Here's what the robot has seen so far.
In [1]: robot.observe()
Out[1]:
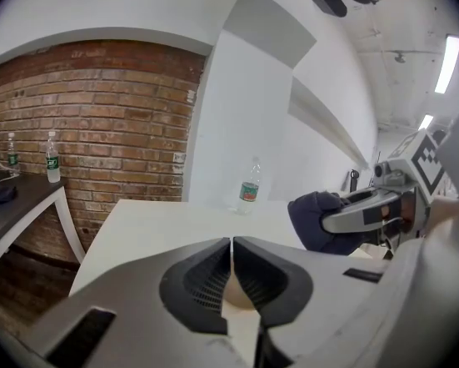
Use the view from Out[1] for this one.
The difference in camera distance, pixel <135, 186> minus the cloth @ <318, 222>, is 38.6 centimeters.
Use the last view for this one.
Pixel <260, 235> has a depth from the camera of 37.9 centimeters.
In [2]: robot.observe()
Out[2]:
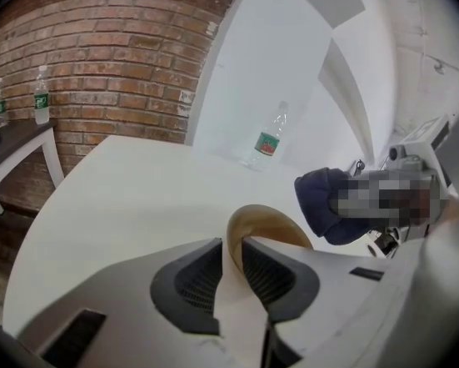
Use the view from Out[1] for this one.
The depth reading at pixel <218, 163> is 47.1 centimeters.
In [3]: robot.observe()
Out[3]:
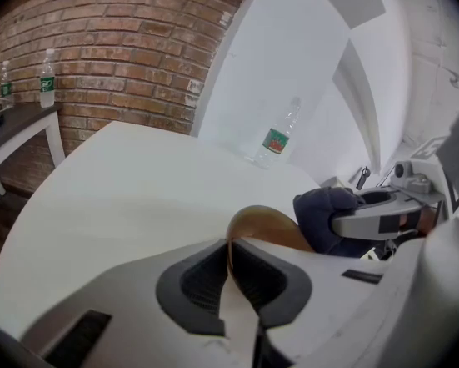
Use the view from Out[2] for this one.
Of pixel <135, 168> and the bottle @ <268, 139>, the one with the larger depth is the bottle @ <268, 139>.
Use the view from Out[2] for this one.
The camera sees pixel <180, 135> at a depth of 51.5 centimeters.
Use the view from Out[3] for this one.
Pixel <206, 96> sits 33.2 centimeters from the camera.
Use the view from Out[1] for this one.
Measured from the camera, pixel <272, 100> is 47.7 centimeters away.
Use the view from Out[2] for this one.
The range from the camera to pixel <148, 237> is 12.7 centimeters.
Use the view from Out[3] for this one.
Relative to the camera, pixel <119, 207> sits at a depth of 11.9 centimeters.
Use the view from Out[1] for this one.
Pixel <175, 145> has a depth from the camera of 54.4 centimeters.
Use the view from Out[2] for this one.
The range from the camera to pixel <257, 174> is 38.5 centimeters.
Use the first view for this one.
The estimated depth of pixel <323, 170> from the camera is 124.4 centimeters.
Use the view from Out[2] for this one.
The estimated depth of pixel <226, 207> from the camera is 22.4 centimeters.
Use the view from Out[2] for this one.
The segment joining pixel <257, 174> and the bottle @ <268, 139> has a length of 11.1 centimeters.
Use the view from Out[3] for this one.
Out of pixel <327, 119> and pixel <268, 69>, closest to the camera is pixel <268, 69>.
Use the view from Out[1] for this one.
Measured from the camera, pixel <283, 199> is 103.3 centimeters away.
